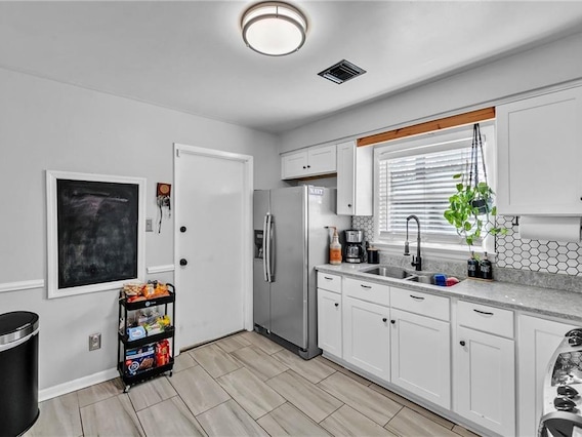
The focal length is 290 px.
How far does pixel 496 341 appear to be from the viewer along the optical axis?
182cm

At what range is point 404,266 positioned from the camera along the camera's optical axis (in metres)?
2.87

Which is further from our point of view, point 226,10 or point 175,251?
point 175,251

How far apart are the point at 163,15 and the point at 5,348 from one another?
2188 millimetres

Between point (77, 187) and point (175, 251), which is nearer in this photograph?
point (77, 187)

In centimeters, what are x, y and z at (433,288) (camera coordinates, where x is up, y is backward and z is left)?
(-50, -208, -101)

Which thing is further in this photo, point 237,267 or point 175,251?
point 237,267

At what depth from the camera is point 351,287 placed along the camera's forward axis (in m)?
2.61

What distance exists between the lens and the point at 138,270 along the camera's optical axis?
263cm

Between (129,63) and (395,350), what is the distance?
2942 mm

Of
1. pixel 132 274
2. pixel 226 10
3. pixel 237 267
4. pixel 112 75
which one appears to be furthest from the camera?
pixel 237 267

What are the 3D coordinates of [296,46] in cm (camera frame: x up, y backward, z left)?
(99, -166, -3)

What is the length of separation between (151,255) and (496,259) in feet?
9.87

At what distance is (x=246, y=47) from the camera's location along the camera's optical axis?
185 centimetres

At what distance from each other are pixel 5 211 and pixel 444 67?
3.41m

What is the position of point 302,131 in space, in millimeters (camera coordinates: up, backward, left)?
(1080, -3588, -140)

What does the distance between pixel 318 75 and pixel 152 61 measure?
122 cm

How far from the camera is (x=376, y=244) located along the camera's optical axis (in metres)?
3.12

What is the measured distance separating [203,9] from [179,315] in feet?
8.86

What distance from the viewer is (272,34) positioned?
157 cm

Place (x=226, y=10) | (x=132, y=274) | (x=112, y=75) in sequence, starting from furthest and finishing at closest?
(x=132, y=274)
(x=112, y=75)
(x=226, y=10)

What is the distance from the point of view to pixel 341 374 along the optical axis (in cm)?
261

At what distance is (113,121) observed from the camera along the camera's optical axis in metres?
2.51
